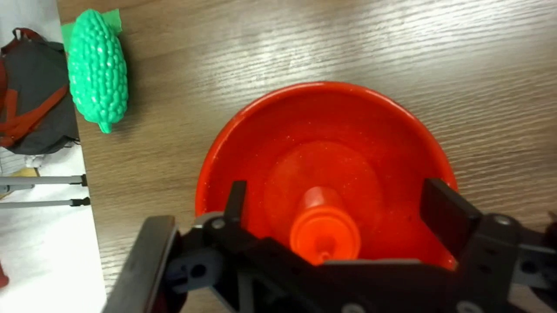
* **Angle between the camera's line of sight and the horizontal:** 79 deg
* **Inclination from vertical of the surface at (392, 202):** 59 deg
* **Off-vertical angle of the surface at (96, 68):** 59 deg
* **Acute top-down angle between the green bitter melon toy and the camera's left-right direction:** 86 deg
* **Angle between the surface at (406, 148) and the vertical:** 22 deg
